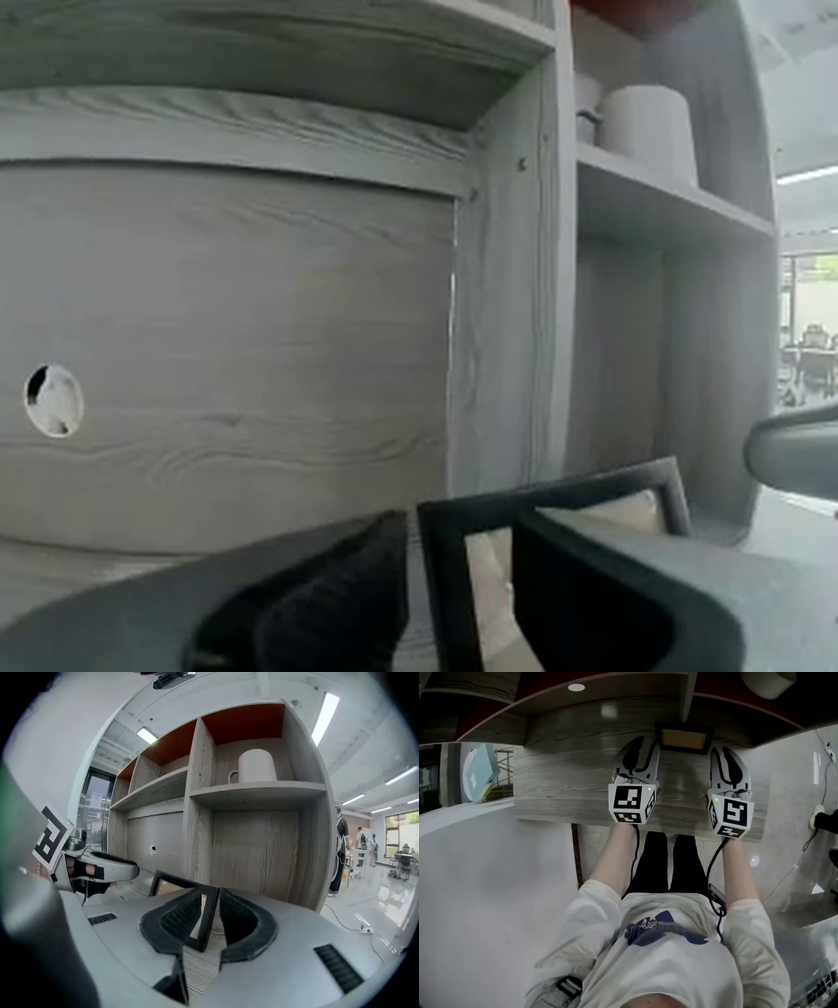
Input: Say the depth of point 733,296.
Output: It's about 29.3 cm away.
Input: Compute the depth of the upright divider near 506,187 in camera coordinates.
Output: I'd say 22.4 cm.
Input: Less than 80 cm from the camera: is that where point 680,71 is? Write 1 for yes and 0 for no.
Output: 1
